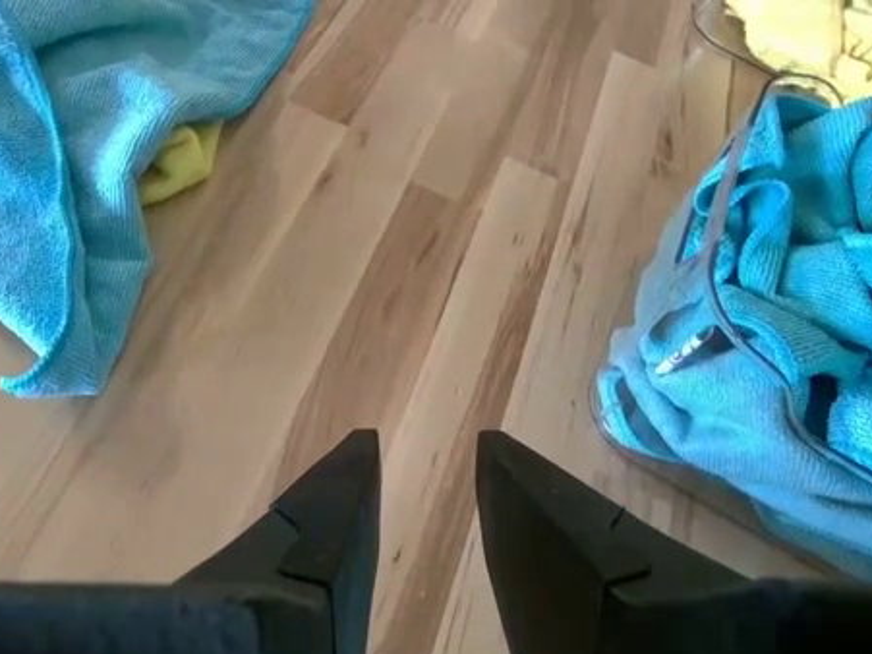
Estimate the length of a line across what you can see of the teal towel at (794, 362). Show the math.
Physical size ≈ 19.9 cm
Edge pixels: (794, 97), (794, 542)
Apparent size = 542 - 97 = 445 px
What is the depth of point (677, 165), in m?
0.397
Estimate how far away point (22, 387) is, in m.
0.227
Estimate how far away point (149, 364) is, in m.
0.269
